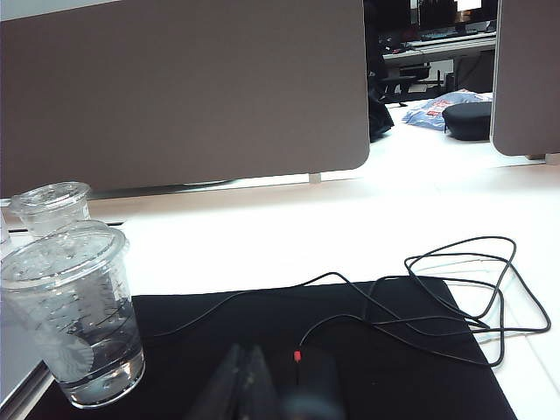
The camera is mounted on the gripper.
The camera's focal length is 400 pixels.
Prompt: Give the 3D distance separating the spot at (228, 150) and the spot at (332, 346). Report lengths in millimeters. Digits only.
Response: 466

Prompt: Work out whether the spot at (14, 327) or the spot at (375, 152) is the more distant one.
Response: spot at (375, 152)

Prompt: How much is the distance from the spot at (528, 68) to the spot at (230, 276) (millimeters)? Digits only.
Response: 536

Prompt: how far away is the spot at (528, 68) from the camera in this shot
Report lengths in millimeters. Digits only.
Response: 601

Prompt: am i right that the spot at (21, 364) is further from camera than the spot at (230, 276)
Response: No.

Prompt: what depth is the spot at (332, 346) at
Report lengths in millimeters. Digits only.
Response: 340

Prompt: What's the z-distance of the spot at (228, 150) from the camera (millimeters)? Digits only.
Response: 724

